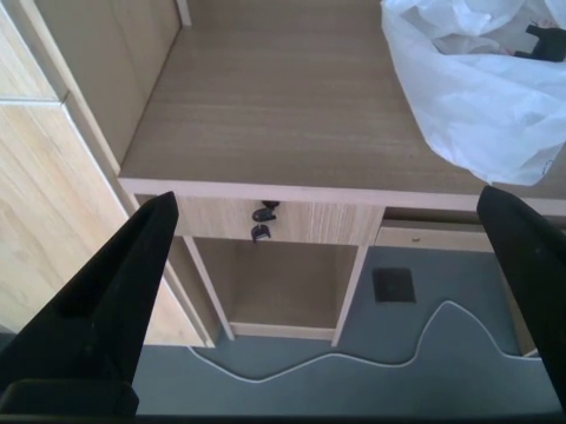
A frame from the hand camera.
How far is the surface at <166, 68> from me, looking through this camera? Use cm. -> 54.8cm from the camera.
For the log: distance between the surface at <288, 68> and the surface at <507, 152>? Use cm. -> About 30.2cm apart.
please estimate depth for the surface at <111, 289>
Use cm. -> Estimated at 9.1cm.
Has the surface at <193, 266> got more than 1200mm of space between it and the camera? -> No
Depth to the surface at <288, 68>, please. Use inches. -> Roughly 21.5in from the viewpoint.
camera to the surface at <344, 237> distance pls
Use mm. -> It's about 525mm away.
